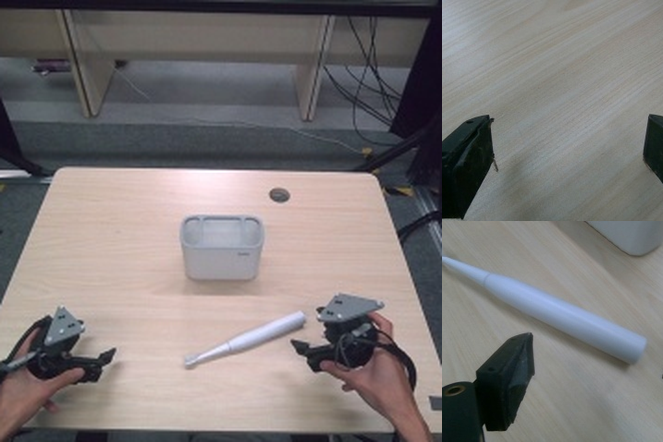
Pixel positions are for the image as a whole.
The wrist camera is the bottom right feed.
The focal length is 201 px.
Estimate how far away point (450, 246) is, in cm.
21.4
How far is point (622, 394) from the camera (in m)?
0.166
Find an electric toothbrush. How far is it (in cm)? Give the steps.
Pixel: (562, 315)
Edge pixels: (524, 312), (535, 288)
Size in pixels = √((535 − 524)² + (312 − 288)²) = 26 px
Real size ≈ 2.4 cm
Depth = focal length × real size / size in pixels = 201 × 2.4 / 26 = 18.6 cm
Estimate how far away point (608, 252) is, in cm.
23.4
